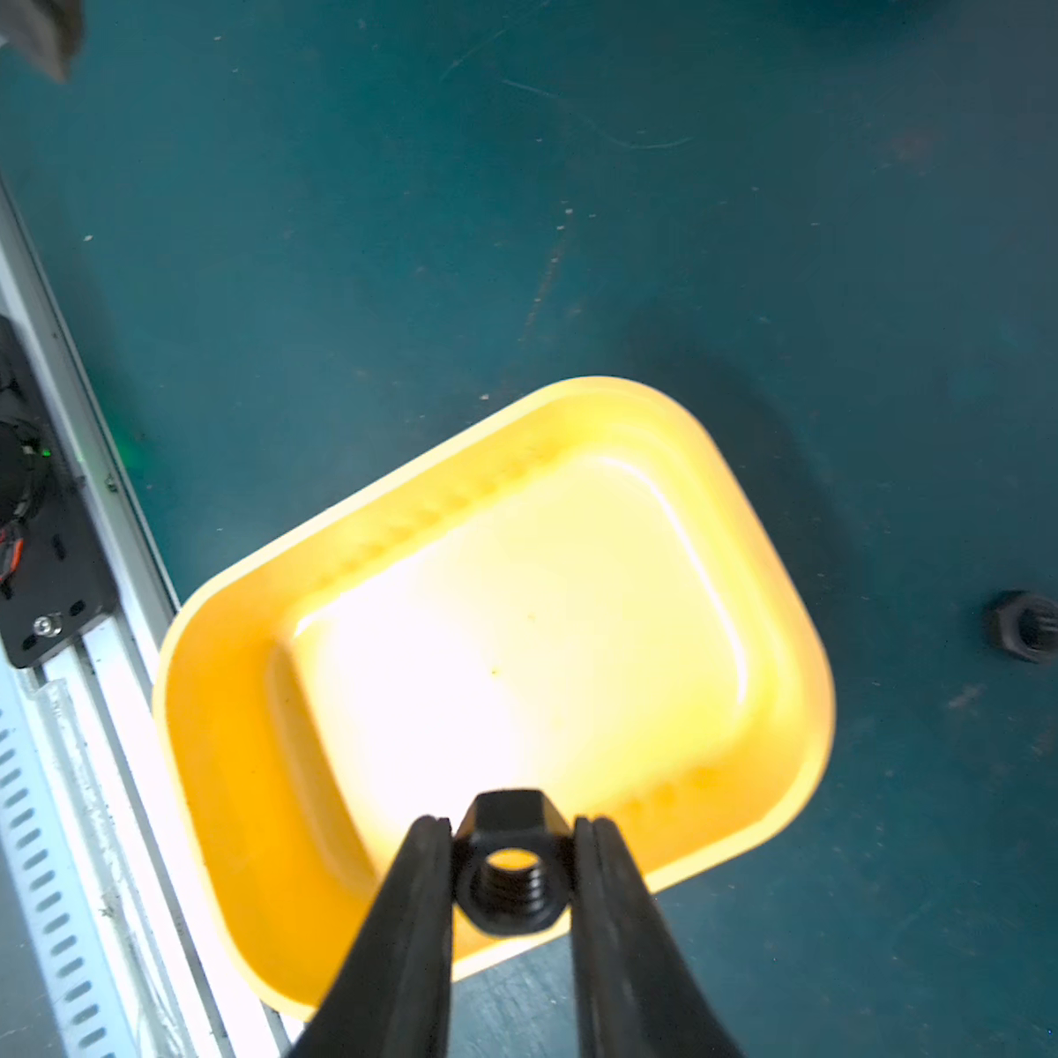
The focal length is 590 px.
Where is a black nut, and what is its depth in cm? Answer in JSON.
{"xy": [513, 831], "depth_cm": 8.5}
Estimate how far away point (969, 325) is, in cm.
26.3
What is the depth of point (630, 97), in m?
0.310
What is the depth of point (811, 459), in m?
0.269
